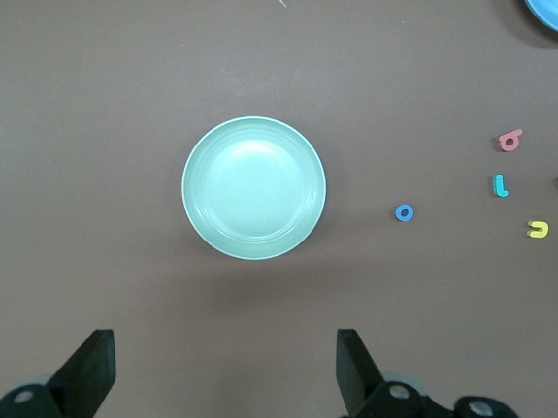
Input: In the real world, how wide is the green plate?
Output: About 19.8 centimetres
Input: Need depth of the green plate from the camera.
Output: About 53.5 centimetres
